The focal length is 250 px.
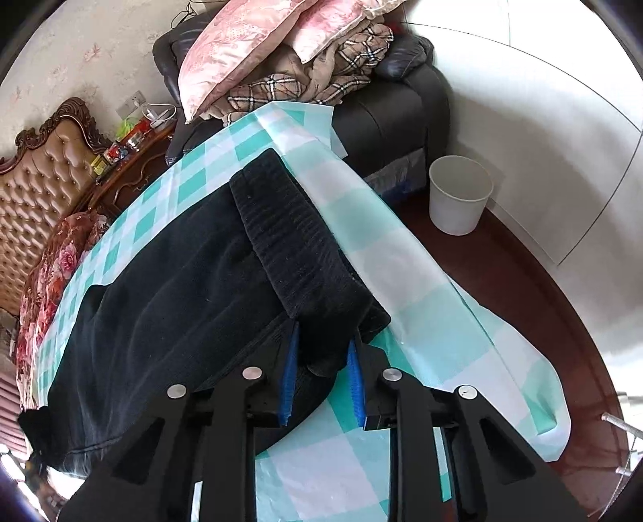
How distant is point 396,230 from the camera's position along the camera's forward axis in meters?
0.19

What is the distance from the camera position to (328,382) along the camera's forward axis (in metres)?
0.14

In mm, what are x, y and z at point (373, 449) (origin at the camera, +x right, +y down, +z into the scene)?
(31, 114, 121)

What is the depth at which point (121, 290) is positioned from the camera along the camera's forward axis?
0.22 metres

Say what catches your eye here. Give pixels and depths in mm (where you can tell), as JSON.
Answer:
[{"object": "white bucket", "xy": [460, 195]}, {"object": "tufted headboard", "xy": [44, 173]}, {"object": "floral quilt", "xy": [48, 281]}, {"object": "teal-and-white checked cloth", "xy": [402, 257], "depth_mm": 176}, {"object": "black armchair", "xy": [394, 109], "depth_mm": 582}]

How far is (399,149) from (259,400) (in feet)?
2.54

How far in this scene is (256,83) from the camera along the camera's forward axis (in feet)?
1.69

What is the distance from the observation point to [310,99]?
22.56 inches

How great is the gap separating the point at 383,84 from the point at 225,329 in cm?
78.1

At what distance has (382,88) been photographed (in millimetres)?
585

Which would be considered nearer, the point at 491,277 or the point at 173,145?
the point at 173,145

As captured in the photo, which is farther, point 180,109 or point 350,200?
point 180,109

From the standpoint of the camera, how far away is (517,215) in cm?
68.2

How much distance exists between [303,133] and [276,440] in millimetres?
335

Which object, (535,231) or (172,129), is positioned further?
(172,129)

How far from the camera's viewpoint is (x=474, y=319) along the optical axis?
0.461 ft

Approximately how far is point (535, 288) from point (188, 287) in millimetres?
1017

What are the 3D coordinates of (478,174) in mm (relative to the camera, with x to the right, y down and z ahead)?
(549, -328, 715)
